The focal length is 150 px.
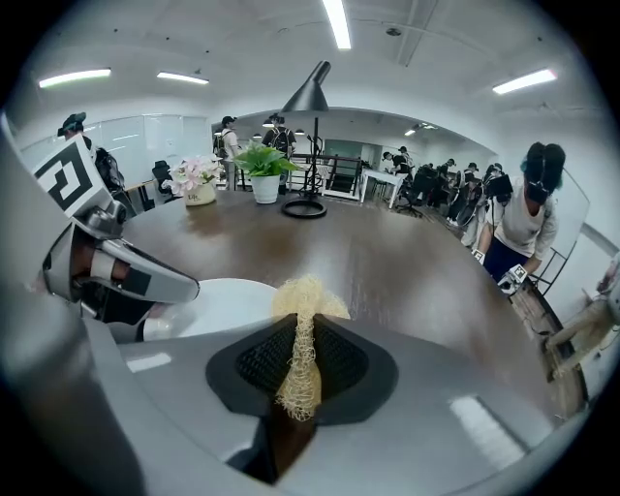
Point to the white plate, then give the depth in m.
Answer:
[224, 301], 0.151 m

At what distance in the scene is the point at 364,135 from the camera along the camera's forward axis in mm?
3363

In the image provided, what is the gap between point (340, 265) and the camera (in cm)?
23.1

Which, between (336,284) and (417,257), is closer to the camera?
(336,284)

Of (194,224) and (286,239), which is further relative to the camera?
(194,224)

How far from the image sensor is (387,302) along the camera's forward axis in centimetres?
17.1

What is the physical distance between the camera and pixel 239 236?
0.289 m

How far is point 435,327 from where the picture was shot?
0.438 feet

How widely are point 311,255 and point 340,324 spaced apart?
16.9 cm

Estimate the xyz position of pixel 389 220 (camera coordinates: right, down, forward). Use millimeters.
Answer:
(261, -77, 431)

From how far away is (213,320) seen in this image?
0.426 feet

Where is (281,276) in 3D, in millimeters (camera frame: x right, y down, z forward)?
(-38, 46, 204)

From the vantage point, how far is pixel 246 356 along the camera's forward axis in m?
0.053

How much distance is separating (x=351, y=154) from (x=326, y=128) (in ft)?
3.335

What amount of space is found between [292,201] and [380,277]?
0.363 m

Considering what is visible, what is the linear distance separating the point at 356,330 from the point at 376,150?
478.6 centimetres

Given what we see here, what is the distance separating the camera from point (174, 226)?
315mm
